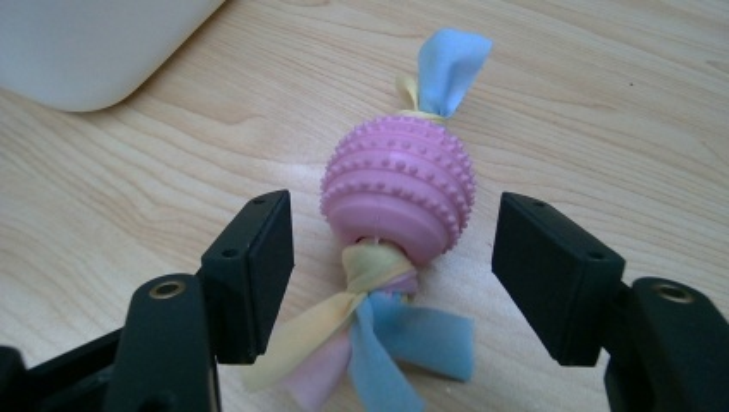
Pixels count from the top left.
**Looking from the camera, how much further away is the surface at (683, 48) than the surface at (332, 363)? Give it in centimeters. Round it. Say it as you would aloud.**
eleven centimetres

**Looking from the camera, how much further away is the surface at (633, 55) than the surface at (327, 315)? Give it in centimeters. Round it. Say it as you would aloud.**
ten centimetres

**Out of the surface at (222, 57) and the pink studded ball toy near (399, 189), which is closer in?**
the pink studded ball toy near (399, 189)

**What's the camera's distance to the surface at (418, 155)? Give it in centimeters. Round it. Say it as you would aloud.**
twelve centimetres

**Depth estimate for the surface at (355, 315), please. Give it in centimeters. Round it. Say it as you would aloud.**
twelve centimetres

